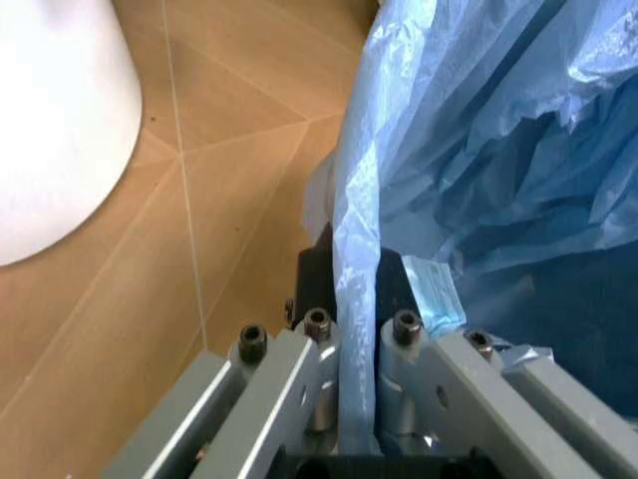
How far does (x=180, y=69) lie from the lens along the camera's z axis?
50.6 centimetres

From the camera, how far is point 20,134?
28.5 centimetres

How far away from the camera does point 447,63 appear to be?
0.524 feet

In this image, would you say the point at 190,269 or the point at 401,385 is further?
the point at 190,269

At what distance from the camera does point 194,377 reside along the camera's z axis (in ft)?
0.255

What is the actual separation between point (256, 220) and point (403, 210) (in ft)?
0.834

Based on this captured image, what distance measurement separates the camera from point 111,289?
15.64 inches

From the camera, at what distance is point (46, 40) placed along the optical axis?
276mm

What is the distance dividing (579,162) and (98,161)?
1.497ft

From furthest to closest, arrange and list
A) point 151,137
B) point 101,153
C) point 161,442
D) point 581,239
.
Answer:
point 151,137 > point 101,153 > point 581,239 > point 161,442

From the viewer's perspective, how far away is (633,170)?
16.4cm

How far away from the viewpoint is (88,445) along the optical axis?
34.2 cm

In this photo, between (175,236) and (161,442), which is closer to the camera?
(161,442)

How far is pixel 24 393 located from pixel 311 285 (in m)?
0.409

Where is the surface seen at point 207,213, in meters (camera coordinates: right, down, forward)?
(-0.148, -0.028, 0.441)

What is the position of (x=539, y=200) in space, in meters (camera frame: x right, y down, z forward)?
(0.140, -0.019, 0.201)

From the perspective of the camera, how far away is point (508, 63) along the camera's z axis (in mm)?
168

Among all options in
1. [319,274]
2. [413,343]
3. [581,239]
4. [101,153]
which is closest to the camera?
[413,343]

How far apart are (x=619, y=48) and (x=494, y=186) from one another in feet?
0.262

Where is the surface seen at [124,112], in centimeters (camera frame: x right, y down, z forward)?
(-24.3, -12.2, 40.7)

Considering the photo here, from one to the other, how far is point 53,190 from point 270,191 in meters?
0.246

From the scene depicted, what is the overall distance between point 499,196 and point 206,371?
0.687ft

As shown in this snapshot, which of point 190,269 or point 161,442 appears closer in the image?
point 161,442
